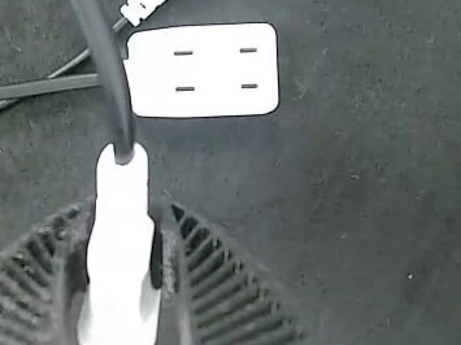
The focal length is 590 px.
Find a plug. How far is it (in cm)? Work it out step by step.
Position in the image: (118, 266)
Endpoints: (87, 253), (151, 261)
Apparent size = sqrt((151 - 87)^2 + (261 - 253)^2) = 64 px
Actual size: about 1.3 cm
Depth = focal length * actual size / apparent size = 590 * 1.3 / 64 = 12.0 cm
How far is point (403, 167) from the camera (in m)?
0.211
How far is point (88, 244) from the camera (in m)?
0.119
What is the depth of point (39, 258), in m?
0.109
